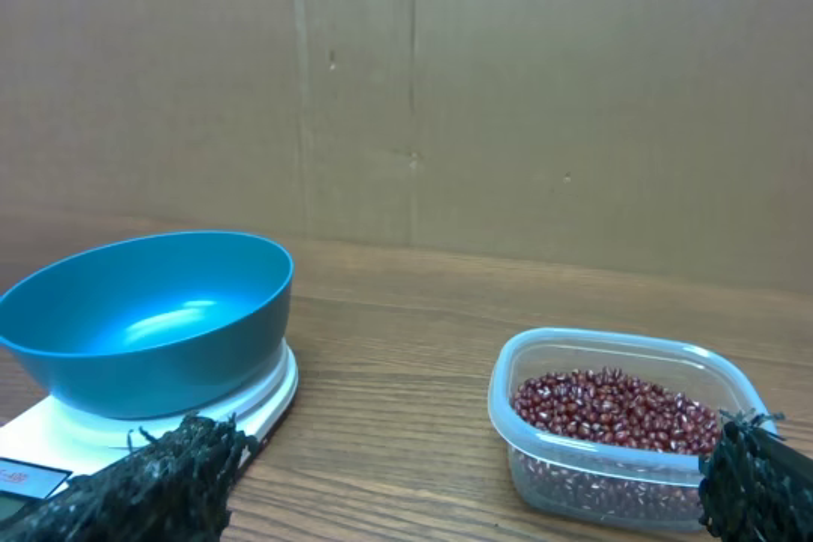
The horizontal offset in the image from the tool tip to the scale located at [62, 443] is 254 mm left.
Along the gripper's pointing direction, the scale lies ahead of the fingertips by 150 mm.
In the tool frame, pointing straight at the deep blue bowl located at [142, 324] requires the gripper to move down.
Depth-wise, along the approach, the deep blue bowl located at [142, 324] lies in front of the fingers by 248 mm.
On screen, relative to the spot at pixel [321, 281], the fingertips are lower.
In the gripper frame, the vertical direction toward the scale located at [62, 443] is down.
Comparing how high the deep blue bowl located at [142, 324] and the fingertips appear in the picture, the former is higher.
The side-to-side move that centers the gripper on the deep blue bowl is 261 mm left.
